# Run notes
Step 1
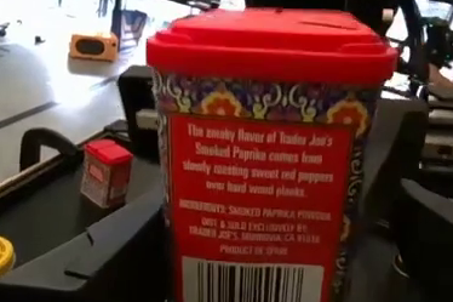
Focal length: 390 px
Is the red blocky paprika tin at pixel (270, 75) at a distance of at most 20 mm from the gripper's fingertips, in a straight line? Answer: Nope.
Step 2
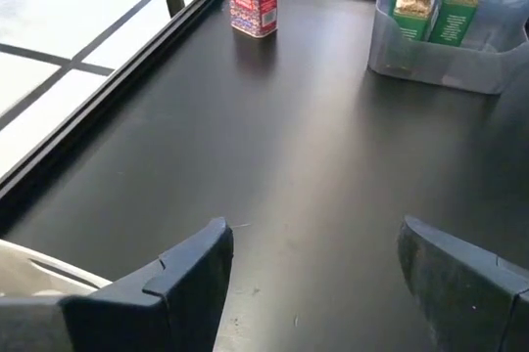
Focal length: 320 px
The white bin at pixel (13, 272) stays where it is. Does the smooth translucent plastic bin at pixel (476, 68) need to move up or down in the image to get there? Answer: Down.
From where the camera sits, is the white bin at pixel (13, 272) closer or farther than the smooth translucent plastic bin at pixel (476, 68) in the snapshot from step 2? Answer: Closer.
